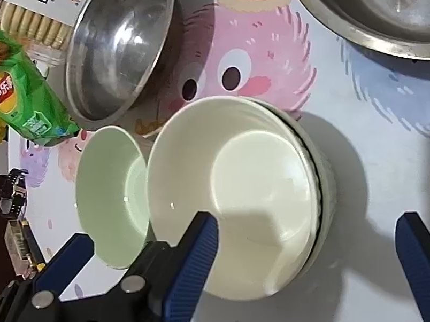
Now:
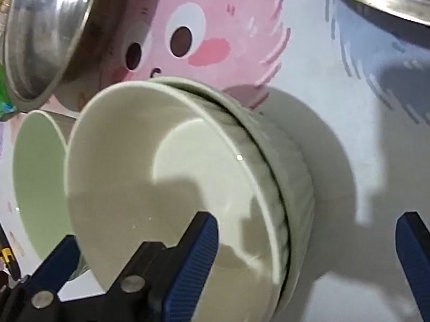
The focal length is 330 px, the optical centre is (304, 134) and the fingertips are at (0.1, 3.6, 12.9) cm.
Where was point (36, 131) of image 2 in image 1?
[105, 147]
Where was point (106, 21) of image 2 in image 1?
[168, 60]
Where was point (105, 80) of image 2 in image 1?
[162, 109]
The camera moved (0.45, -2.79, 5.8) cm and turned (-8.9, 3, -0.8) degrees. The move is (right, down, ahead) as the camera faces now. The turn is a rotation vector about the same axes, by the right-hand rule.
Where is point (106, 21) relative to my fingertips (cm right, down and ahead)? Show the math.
Match in image 1: (168, 60)
Lens distortion: too large to triangulate
Depth by eye ≈ 18.4 cm
Right of the camera ≈ -13.4 cm
Down from the camera ≈ -7.6 cm
Offset = (right, down, depth) - fingertips = (-13.4, -7.6, 18.4) - (0.1, 3.6, 12.9) = (-13.5, -11.2, 5.5) cm
Between the fingers? no
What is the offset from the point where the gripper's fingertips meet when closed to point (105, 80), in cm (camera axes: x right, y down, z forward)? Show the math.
Match in image 1: (162, 109)
Lens distortion: too large to triangulate
Depth by eye ≈ 21.5 cm
Right of the camera ≈ -15.2 cm
Down from the camera ≈ -4.0 cm
Offset = (right, down, depth) - fingertips = (-15.2, -4.0, 21.5) - (0.1, 3.6, 12.9) = (-15.3, -7.6, 8.6) cm
Between the fingers? no
